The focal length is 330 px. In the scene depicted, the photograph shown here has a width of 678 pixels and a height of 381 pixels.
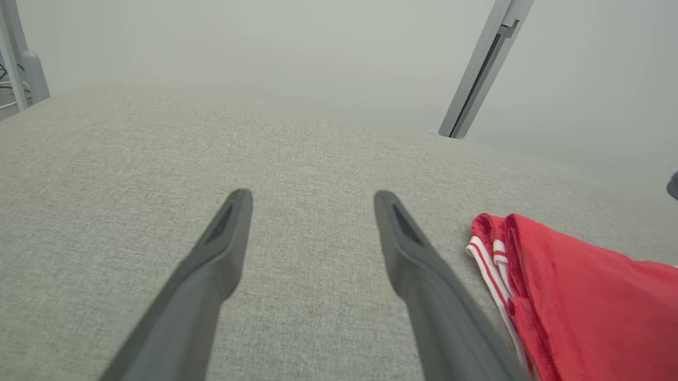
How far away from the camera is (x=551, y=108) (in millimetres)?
720

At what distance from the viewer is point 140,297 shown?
178 mm

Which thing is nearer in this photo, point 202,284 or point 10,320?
point 202,284

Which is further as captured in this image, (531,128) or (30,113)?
(531,128)

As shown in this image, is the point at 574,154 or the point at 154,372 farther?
the point at 574,154

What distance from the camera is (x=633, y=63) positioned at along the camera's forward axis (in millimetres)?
651

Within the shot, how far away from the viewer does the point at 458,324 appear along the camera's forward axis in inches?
2.53

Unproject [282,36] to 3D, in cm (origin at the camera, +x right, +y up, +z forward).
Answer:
(-11.6, 31.7, 64.8)

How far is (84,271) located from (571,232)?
386mm

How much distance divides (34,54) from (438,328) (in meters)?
1.029

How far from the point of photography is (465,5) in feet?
1.988

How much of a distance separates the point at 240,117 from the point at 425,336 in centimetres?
35.0

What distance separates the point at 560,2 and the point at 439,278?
74.8 centimetres

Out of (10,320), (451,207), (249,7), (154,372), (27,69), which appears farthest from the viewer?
(27,69)

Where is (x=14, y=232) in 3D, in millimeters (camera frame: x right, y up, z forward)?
(-208, -28, 193)

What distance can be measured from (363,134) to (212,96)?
20.4 cm

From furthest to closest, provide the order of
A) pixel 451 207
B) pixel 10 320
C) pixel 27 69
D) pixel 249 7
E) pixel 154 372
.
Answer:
1. pixel 27 69
2. pixel 249 7
3. pixel 451 207
4. pixel 10 320
5. pixel 154 372

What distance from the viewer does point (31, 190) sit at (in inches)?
8.82

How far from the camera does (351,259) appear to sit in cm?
23.0

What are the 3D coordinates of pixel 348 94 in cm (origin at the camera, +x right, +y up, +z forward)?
(2.1, 21.5, 71.9)

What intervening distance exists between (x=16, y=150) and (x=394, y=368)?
1.132 ft

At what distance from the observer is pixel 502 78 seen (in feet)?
2.257

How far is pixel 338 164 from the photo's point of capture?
12.69 inches
